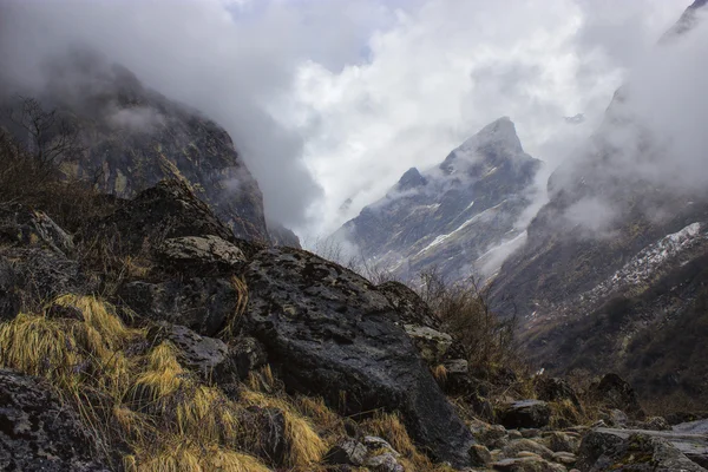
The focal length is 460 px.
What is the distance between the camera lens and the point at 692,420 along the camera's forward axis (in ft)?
42.5

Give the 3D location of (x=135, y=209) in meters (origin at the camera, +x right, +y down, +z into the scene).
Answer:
(-3.64, -0.44, 7.60)

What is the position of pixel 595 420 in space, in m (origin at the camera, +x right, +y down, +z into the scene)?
(4.88, 3.73, 9.23)

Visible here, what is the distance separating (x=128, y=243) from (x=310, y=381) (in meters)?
3.65

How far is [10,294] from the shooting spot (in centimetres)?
429

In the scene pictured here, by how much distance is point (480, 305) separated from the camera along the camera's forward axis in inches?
529

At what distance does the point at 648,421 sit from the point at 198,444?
1108 cm

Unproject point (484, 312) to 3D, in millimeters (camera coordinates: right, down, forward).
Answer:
(3857, 2251, 13508)

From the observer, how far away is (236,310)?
6422mm

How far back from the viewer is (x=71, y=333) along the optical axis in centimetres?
419

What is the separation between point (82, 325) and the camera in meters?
4.40

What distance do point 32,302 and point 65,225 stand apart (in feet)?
12.6

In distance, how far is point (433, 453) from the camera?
559 cm

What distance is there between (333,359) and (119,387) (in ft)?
9.15

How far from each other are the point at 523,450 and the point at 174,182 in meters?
7.01

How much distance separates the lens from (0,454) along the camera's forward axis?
7.65 ft

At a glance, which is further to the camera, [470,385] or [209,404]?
[470,385]

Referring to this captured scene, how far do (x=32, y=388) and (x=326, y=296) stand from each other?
4.40 metres

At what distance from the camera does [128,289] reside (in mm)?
5699

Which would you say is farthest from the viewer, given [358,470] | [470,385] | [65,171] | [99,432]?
[65,171]

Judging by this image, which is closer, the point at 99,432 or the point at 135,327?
the point at 99,432

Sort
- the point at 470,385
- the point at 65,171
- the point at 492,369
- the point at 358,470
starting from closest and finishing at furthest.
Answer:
the point at 358,470, the point at 470,385, the point at 492,369, the point at 65,171
